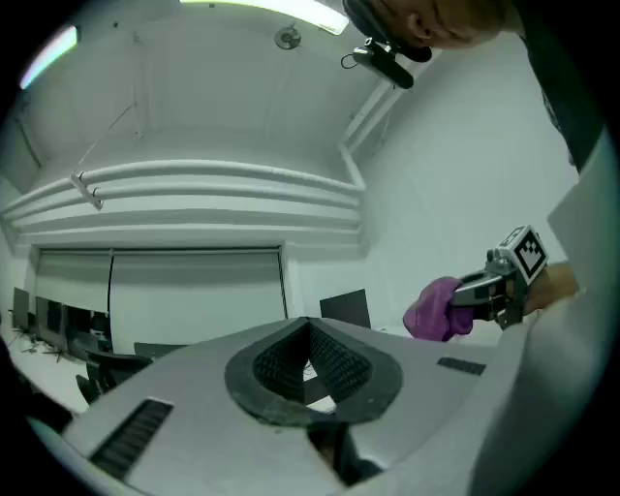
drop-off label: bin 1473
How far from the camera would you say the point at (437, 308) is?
18 cm.
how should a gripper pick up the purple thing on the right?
It looks soft and crumpled, so pinch a fold of it gently and lift slowly.
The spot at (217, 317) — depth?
107 cm.
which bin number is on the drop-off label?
The drop-off label says bin 1473.
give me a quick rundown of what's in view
A fisheye wrist view of a white room with pipes along the upper wall, ceiling lights and wide pale panels at the back. The gripper's own jaws fill the bottom centre, and on the right another gripper with a black-and-white marker is holding something purple. A person wearing a dark cap is partly visible at the top right, and there are dark screens and chairs off to the left.
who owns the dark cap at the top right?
Can't tell who owns it from a photo.
